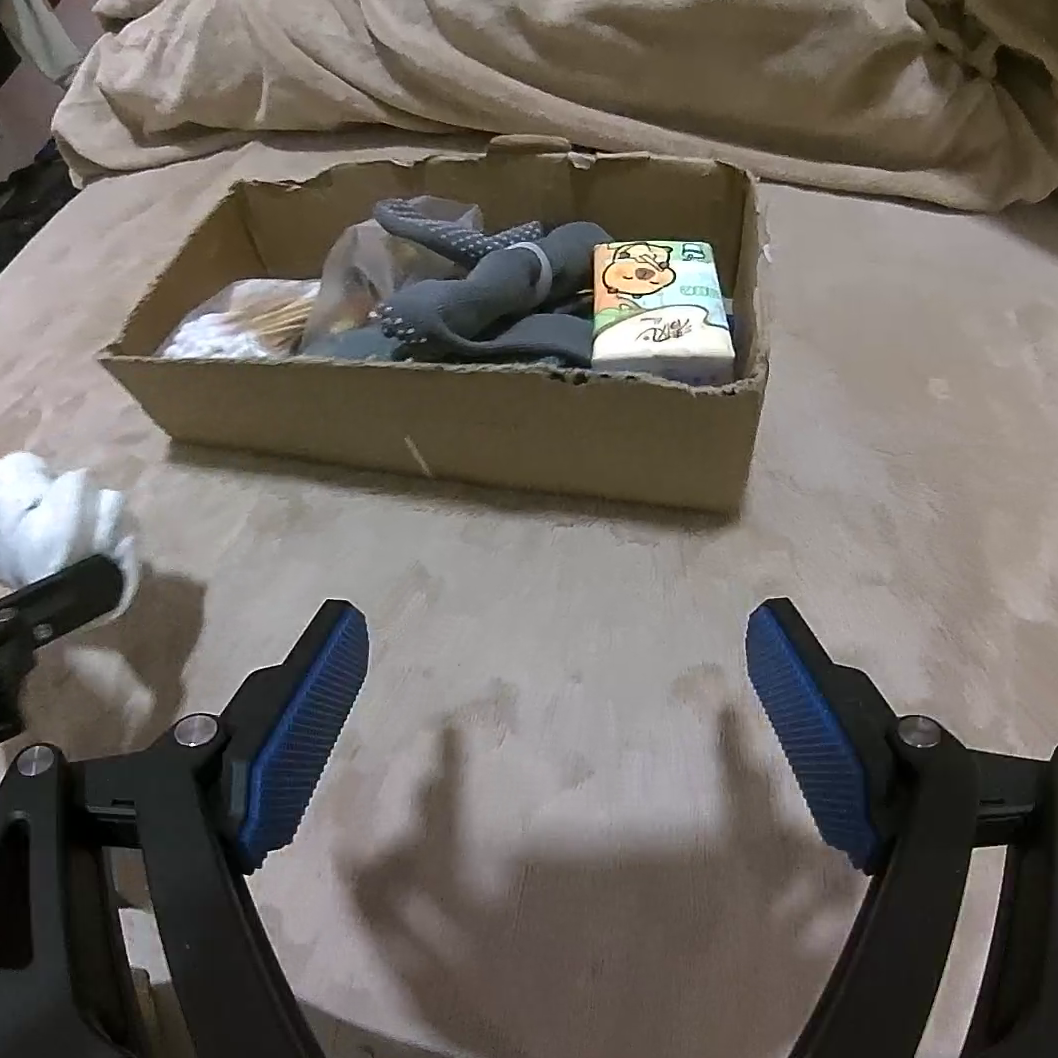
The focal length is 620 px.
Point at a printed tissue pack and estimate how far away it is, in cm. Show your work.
Pixel: (662, 317)
Opposite edges: (592, 310), (727, 312)
Size in the image = √((727 - 592)² + (312 - 310)²) = 135 px
Real size ≈ 4.5 cm
Distance = focal length · real size / size in the image = 620 · 4.5 / 135 = 20.7 cm
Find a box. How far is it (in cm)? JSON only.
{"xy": [467, 417], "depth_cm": 18.3}
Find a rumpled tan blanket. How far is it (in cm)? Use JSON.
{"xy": [717, 7], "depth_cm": 26.4}
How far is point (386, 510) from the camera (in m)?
0.221
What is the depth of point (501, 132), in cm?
38.2
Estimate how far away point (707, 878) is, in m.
0.143
